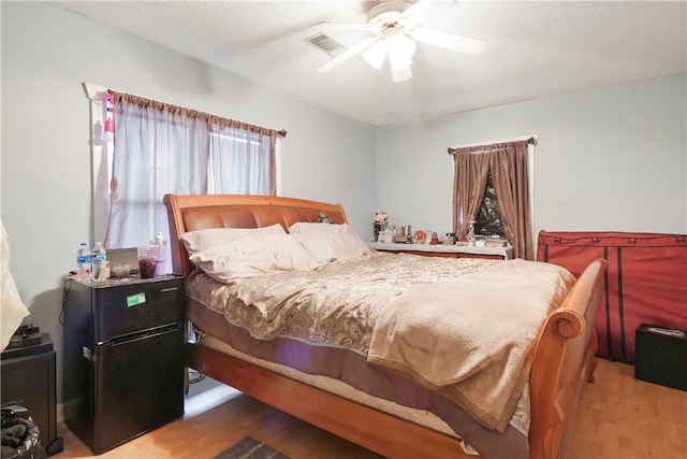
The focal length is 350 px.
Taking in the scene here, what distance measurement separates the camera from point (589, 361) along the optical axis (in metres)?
2.35

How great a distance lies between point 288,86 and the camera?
3.42 meters

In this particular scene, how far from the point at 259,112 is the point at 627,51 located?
3.04 meters

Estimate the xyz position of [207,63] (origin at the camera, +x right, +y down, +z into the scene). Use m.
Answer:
(-1.12, -1.36, 2.92)

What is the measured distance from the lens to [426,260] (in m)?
2.96

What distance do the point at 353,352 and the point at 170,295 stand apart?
1201mm

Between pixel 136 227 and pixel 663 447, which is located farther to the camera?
pixel 136 227

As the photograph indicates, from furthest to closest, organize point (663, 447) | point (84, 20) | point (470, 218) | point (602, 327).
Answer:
point (470, 218), point (602, 327), point (84, 20), point (663, 447)

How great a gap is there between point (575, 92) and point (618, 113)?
44cm

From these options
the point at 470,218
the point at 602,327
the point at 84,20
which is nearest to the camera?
the point at 84,20

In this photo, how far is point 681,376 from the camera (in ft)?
8.02

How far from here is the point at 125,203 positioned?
2352mm

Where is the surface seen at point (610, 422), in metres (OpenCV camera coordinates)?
(1.52, 1.10, 2.02)

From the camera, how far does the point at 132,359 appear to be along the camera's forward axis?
6.12 feet

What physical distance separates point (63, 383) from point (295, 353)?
152cm

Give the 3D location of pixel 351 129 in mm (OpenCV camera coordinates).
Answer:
(104, -1286, 4570)

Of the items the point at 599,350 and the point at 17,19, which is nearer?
the point at 17,19

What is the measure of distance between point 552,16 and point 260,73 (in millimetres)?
2232

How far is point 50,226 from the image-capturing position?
208 centimetres

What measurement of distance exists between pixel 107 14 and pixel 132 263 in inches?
61.9

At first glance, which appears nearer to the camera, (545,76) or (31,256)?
(31,256)

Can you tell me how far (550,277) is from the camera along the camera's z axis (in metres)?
1.94

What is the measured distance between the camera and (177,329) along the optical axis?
209 cm
